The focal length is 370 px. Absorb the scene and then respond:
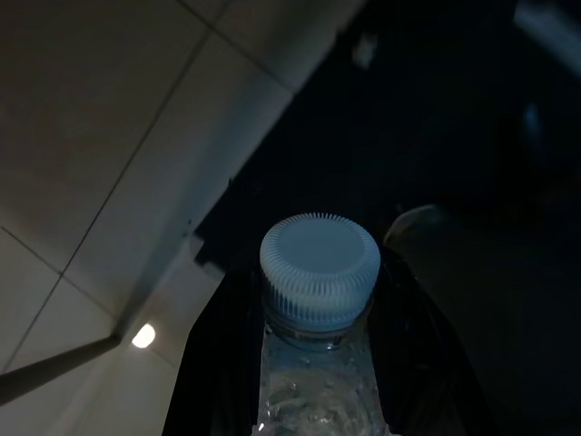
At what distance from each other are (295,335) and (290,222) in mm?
28

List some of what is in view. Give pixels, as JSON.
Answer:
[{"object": "water bottle", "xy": [320, 268]}]

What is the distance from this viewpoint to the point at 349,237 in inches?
3.61

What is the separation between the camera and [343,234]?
93mm

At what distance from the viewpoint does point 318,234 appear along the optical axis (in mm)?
91

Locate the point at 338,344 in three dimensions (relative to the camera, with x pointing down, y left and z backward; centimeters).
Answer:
(3.0, -1.0, -8.6)

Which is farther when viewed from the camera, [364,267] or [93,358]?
[93,358]

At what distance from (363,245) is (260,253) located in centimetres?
2.5

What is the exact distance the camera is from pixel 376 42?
511mm

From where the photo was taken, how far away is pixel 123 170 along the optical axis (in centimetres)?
70.4

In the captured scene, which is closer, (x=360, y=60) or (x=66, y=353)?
(x=360, y=60)

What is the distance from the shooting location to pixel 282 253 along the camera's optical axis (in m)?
0.082

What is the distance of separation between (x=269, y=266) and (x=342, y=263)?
16 mm

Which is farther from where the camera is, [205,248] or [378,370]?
[205,248]

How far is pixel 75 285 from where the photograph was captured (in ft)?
2.520

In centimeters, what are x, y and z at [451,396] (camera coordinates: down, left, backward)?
(3.2, -2.8, -6.5)

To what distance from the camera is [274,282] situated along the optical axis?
0.077 m
